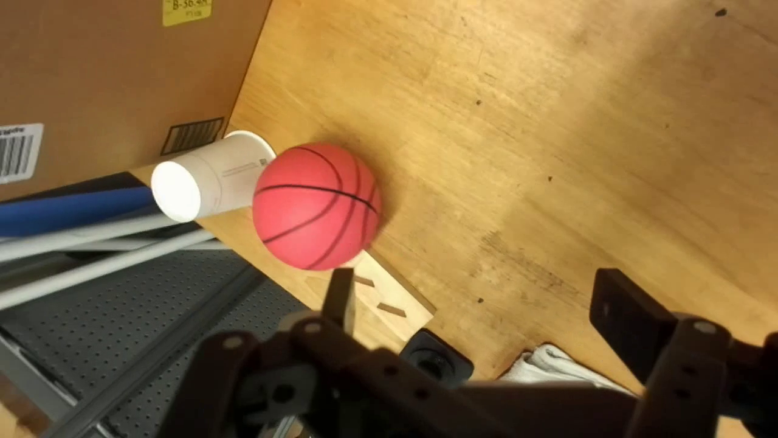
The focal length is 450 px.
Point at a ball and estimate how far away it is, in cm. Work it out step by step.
Pixel: (317, 195)
Edge pixels: (277, 157), (355, 255)
Apparent span = sqrt((355 - 277)^2 + (255 - 157)^2) = 125 px
True span: about 10.9 cm
Distance = focal length * true span / apparent span = 450 * 10.9 / 125 = 39.2 cm
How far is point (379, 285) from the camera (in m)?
0.49
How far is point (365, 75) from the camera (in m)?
0.43
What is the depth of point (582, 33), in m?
0.35
